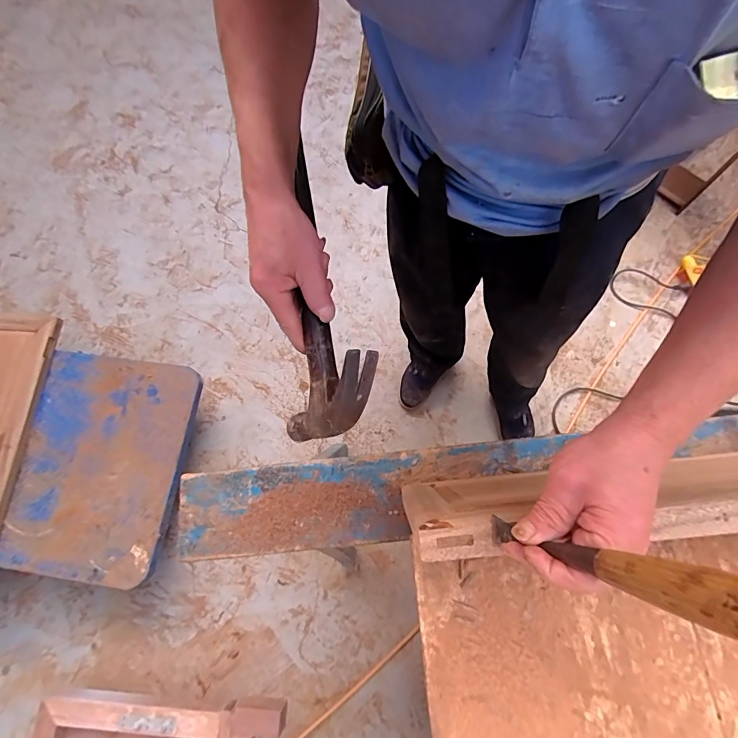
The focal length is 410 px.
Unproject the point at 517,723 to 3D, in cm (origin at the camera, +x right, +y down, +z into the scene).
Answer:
(14.2, 33.8, 38.8)

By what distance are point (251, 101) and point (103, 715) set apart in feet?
3.710

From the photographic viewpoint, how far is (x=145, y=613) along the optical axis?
3.572ft

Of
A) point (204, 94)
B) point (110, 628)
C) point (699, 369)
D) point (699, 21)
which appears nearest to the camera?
point (699, 21)

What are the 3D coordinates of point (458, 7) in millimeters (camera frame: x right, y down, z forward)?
(50, -203, 228)

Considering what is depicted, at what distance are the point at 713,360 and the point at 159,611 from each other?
1310 millimetres

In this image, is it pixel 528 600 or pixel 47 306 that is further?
pixel 47 306

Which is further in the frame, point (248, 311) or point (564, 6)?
point (248, 311)

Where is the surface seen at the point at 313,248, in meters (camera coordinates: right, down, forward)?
(-0.050, -0.107, 0.361)

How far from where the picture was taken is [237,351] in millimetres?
1280

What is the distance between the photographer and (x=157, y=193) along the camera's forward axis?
1467mm

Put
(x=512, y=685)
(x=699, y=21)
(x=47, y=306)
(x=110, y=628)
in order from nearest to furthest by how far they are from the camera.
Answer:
1. (x=699, y=21)
2. (x=512, y=685)
3. (x=110, y=628)
4. (x=47, y=306)

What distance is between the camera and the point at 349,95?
129.2cm

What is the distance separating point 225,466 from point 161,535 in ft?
0.809

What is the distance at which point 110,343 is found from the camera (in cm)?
130.2

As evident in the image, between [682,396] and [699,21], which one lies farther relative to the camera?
[682,396]

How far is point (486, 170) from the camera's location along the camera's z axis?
329 millimetres

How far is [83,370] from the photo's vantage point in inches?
44.44

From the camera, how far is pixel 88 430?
1.077 m

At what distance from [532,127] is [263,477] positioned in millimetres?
620

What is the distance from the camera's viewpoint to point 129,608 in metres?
1.092

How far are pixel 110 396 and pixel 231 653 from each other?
74.0cm

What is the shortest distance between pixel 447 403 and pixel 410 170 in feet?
2.868
